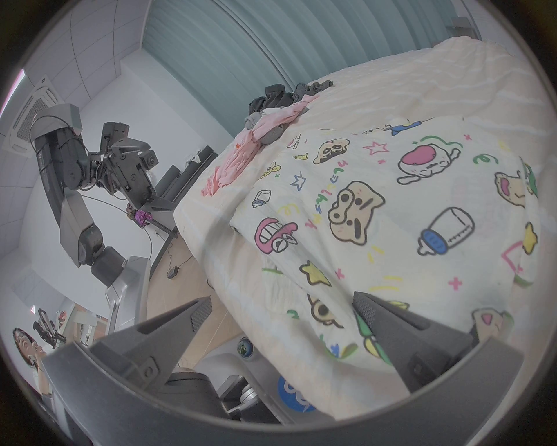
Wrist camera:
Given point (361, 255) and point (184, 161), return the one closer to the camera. Point (361, 255)
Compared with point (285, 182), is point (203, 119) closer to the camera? No
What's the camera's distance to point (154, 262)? 2.12 m
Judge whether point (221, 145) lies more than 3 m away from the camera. No
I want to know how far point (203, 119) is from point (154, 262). 2.62 m
